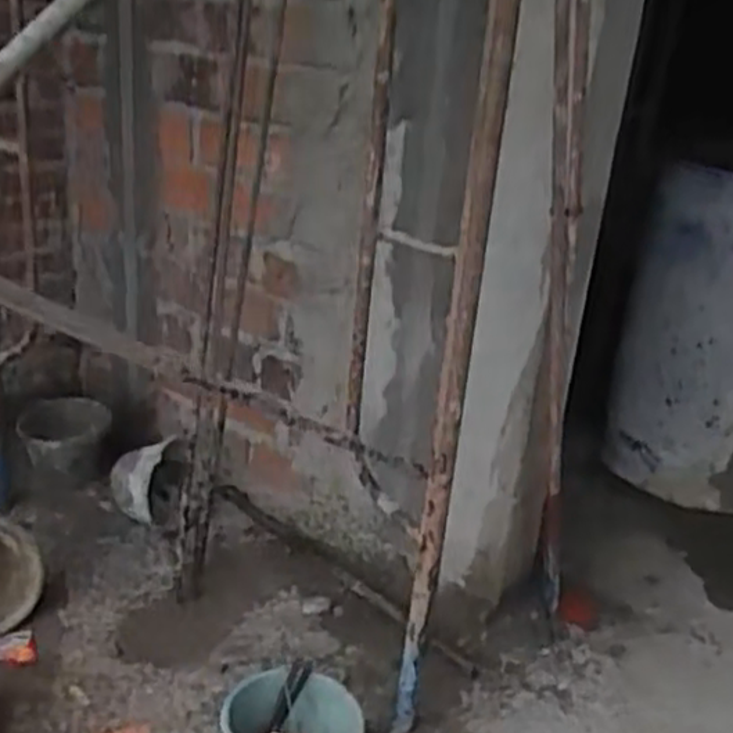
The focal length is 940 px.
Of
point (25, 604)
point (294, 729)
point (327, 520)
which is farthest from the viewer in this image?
point (327, 520)

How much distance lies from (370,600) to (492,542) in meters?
0.30

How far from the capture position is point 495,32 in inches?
48.39

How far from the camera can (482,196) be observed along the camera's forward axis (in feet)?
4.47

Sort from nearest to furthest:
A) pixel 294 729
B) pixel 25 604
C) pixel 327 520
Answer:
pixel 294 729
pixel 25 604
pixel 327 520

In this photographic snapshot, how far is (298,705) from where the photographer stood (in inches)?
64.45

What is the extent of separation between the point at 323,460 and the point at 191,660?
1.786ft

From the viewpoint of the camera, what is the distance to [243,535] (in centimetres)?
235.2

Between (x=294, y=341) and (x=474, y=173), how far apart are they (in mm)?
968

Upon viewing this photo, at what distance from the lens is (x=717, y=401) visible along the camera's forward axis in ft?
8.58

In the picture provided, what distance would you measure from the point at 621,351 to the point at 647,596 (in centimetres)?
72.0

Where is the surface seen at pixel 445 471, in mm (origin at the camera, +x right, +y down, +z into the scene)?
(130, 175, 1563)

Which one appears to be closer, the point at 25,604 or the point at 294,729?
the point at 294,729

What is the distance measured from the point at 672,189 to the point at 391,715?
1513 millimetres

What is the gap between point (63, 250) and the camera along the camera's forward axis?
2.74m

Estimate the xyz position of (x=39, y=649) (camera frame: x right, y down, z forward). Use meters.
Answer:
(-0.705, 0.609, 1.968)

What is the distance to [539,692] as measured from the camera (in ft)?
6.33

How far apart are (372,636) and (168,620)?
0.45 m

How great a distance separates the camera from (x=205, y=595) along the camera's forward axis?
211.2 cm

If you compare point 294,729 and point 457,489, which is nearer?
point 294,729

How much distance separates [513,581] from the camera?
208.2 cm

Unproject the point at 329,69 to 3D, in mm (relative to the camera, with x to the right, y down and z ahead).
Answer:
(-75, -581, 1894)

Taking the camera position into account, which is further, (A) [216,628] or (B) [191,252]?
(B) [191,252]
